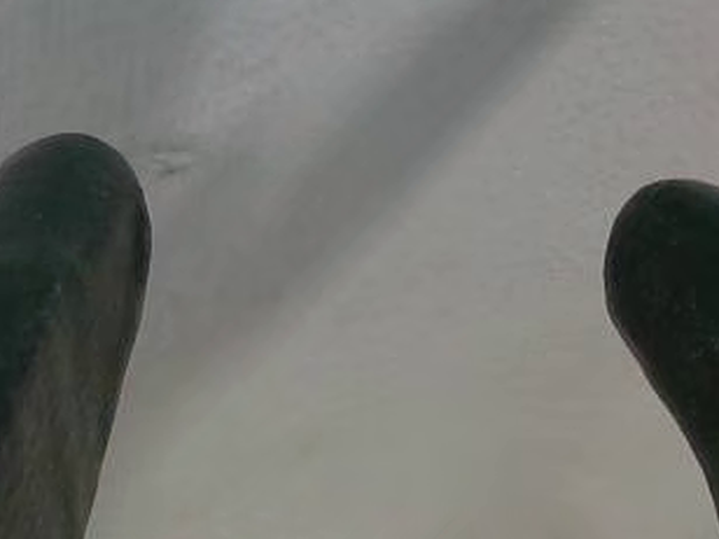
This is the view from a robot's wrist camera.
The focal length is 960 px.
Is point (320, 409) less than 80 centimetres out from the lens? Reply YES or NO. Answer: YES.
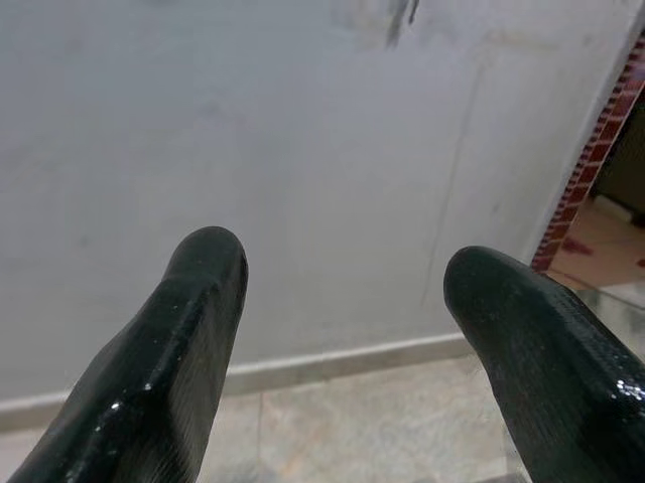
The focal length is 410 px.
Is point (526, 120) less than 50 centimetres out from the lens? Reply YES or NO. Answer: NO.
